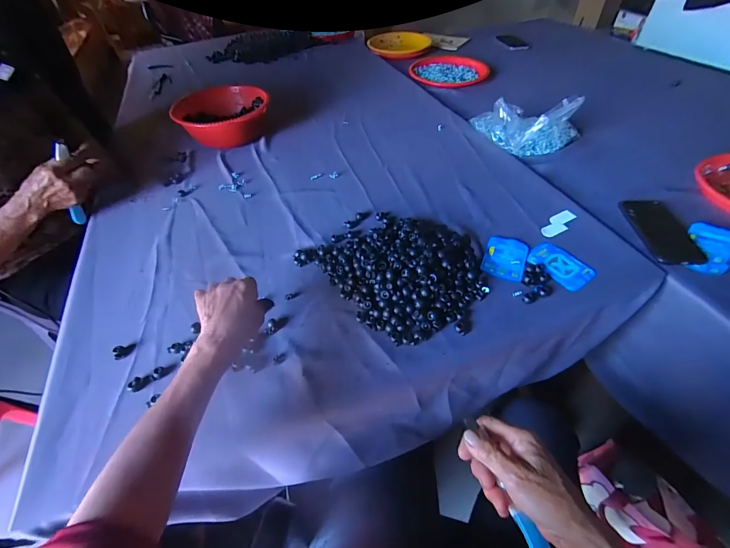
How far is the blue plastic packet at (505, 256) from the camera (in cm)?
56.3
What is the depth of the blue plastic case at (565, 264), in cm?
55.2
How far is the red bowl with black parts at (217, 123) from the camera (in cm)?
89.5
